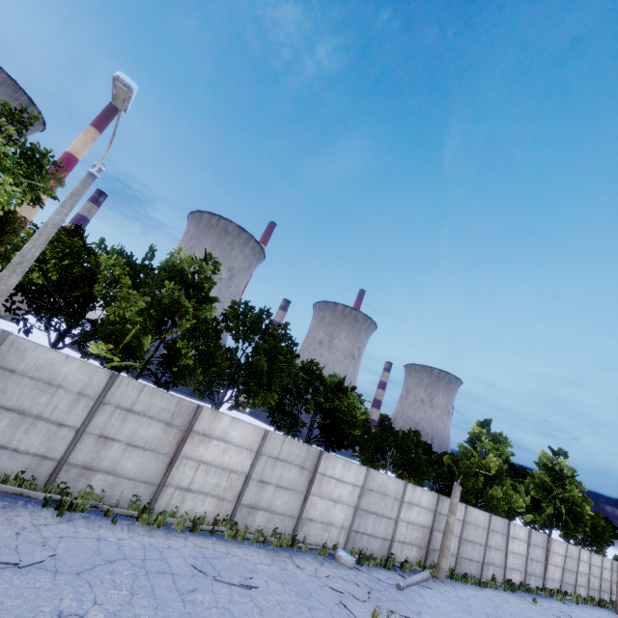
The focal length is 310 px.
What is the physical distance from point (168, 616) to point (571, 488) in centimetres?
3852

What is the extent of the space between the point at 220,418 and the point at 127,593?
18.3ft

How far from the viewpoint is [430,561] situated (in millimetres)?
17047

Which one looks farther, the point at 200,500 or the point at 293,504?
the point at 293,504

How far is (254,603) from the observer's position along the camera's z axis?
799 centimetres

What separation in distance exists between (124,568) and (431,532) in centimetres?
1629

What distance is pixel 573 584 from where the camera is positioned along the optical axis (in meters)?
25.5

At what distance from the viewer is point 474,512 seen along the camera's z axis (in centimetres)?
1952

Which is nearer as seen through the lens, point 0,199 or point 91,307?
point 0,199

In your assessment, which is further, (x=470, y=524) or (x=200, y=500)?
(x=470, y=524)

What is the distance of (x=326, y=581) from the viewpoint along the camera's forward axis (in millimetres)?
10773

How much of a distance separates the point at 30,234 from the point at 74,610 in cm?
1339

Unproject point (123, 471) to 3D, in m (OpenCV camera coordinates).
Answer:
(-6.03, 5.27, 10.02)

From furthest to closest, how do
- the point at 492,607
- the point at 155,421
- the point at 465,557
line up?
1. the point at 465,557
2. the point at 492,607
3. the point at 155,421

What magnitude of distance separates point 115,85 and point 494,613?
81.1 feet

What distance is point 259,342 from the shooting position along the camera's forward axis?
16.0m

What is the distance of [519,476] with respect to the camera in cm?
3791

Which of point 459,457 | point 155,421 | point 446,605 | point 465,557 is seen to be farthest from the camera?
point 459,457

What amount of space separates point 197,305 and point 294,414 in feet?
31.1

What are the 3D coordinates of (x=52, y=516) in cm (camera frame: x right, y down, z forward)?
(-675, 545, 813)

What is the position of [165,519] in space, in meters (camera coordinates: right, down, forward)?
(-4.57, 6.73, 9.85)

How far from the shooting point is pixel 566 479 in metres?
30.9

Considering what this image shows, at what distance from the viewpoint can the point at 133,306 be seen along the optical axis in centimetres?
1256
